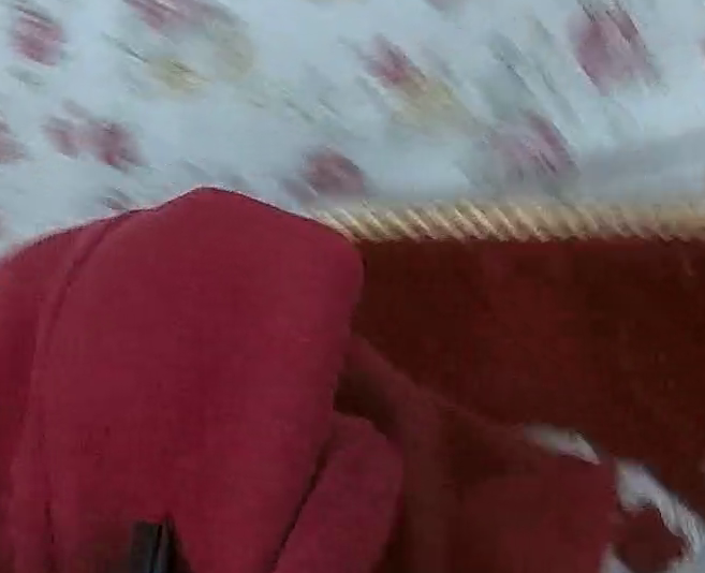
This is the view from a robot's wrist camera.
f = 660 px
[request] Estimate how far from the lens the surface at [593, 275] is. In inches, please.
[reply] 9.0 in
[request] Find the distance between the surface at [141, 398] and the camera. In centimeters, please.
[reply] 10.9 cm
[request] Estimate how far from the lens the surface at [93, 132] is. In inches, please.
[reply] 10.3 in
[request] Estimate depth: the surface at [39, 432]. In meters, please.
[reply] 0.115 m
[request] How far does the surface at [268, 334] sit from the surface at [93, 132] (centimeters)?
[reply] 19.1 cm
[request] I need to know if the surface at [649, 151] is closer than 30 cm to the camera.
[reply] Yes
